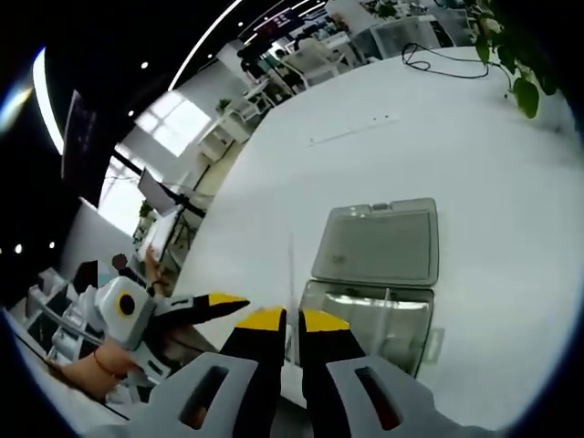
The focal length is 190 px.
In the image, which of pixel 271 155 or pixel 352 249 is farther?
pixel 271 155

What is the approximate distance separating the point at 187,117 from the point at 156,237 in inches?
191.94

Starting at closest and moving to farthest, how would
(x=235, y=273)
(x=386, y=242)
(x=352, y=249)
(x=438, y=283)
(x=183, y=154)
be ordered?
(x=438, y=283)
(x=386, y=242)
(x=352, y=249)
(x=235, y=273)
(x=183, y=154)

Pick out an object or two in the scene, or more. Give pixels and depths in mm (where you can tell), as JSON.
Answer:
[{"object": "divider", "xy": [290, 273]}, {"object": "box", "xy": [401, 328], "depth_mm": 176}, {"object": "thin clear strip", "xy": [386, 301]}]

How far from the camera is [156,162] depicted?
145.46 inches

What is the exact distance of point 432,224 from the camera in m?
0.192

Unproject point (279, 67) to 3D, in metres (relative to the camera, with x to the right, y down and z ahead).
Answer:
(-0.236, -2.804, 2.654)

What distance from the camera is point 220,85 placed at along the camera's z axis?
449.8 centimetres

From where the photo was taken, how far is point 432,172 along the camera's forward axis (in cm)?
24.5

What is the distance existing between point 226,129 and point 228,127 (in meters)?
0.084

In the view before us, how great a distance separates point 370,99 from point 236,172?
59.0 cm

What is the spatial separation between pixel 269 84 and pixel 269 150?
3465 millimetres

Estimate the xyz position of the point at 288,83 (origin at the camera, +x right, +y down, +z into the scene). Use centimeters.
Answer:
(-7.3, -256.3, 287.2)

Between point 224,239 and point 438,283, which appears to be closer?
point 438,283

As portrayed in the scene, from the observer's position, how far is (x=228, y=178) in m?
0.808

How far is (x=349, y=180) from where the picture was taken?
35.5 centimetres

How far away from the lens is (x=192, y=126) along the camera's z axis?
4203 mm

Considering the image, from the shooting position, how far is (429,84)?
334 millimetres
